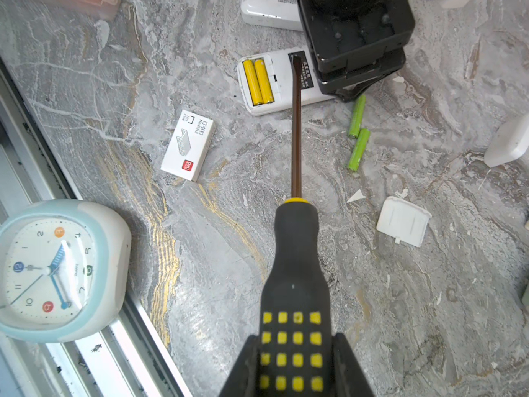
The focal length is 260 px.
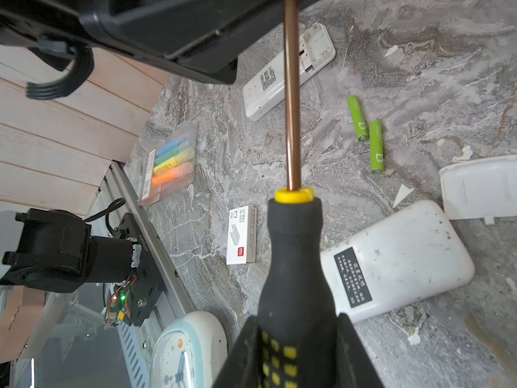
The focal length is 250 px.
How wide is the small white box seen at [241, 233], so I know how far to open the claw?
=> 0.033 m
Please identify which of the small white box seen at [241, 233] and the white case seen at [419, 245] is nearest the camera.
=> the white case
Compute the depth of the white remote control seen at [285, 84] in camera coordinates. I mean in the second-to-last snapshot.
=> 0.252 m
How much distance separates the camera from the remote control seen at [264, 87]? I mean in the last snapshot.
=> 0.308 m
